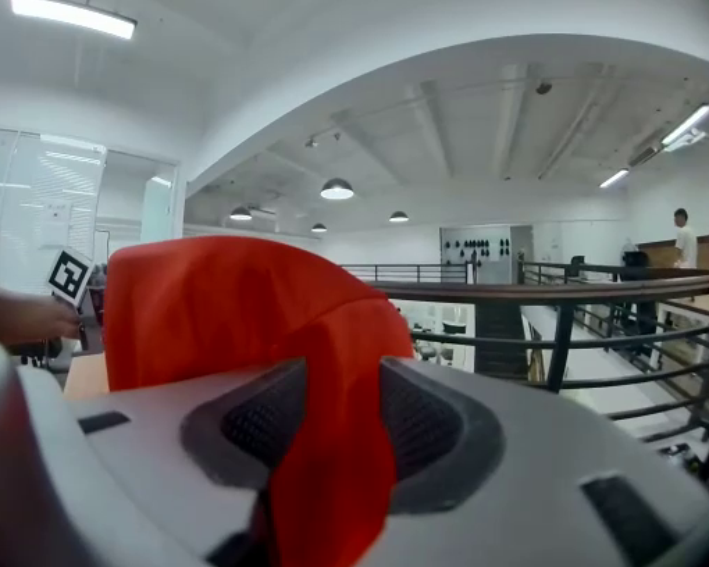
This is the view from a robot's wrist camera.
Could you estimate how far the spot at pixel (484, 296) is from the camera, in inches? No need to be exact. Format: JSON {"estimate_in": 32}
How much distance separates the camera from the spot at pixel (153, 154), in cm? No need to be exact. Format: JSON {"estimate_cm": 161}
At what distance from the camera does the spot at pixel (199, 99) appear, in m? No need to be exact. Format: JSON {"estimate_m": 1.85}
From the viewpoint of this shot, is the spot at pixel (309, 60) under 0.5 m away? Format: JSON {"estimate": false}
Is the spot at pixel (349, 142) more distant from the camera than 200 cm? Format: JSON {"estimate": true}
